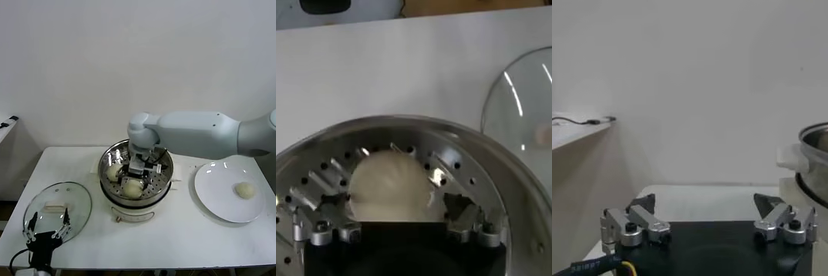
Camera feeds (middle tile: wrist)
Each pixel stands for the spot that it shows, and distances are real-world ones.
dist pixel [497, 131] to pixel [370, 30] = 269 mm
dist pixel [540, 73] to pixel [321, 11] = 721 mm
dist pixel [540, 172] to pixel [402, 150] = 322 mm
foreground pick, pixel [321, 11] vs pixel [463, 84] = Pixel [463, 84]
farther item, pixel [540, 73] vs pixel [370, 30] = Pixel [540, 73]
pixel [402, 150] z distance from camera = 259 mm
pixel [497, 131] z-depth = 450 mm
pixel [540, 172] camera depth = 474 mm
